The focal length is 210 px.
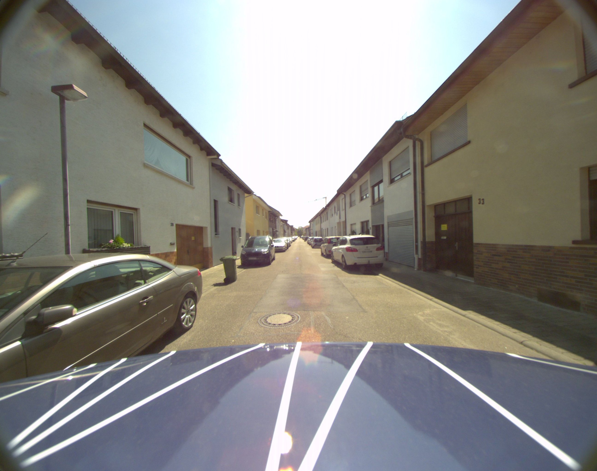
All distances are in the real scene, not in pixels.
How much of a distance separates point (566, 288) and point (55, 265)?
9.72 metres

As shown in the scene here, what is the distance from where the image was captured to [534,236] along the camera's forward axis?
4.35 meters

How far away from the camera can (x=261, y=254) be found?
11.5m

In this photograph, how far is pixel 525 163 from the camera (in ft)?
14.8

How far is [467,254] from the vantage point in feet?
21.3

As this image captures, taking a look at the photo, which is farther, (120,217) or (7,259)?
(120,217)

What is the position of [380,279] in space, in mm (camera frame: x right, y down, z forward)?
(3113, 1602, 8032)

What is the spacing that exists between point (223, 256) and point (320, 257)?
7246mm

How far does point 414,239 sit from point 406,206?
63.0 inches

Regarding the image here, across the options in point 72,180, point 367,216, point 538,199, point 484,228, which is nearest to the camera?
point 538,199

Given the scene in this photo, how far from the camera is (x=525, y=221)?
4513mm

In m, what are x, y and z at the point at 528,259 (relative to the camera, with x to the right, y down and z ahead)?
(4.88, 0.47, 4.46)

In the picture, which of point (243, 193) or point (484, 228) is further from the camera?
point (243, 193)

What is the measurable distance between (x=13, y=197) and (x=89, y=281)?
10.5ft

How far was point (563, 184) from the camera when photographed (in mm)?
3852

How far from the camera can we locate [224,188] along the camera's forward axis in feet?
44.5

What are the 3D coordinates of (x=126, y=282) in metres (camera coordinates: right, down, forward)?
(-2.60, 0.68, 3.16)

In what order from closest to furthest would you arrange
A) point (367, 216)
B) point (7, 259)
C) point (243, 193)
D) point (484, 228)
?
point (7, 259)
point (484, 228)
point (367, 216)
point (243, 193)

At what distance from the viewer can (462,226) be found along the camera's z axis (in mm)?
6685

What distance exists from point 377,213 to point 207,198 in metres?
9.83

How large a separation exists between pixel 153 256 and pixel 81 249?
2255 millimetres

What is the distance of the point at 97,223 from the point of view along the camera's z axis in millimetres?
5434
